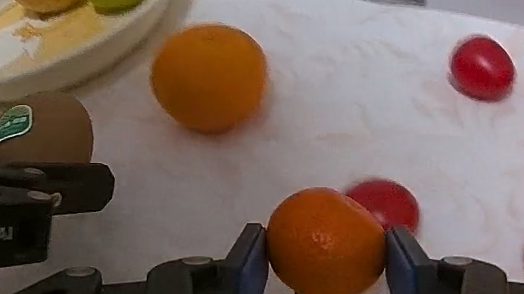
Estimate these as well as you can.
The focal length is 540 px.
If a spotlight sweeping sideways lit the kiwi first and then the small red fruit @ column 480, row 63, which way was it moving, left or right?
right
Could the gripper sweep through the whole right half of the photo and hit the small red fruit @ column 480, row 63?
yes
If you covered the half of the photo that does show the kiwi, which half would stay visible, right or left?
right
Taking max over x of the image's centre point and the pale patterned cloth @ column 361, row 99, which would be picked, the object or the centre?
the object
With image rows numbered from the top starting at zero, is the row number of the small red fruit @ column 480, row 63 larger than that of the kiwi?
no
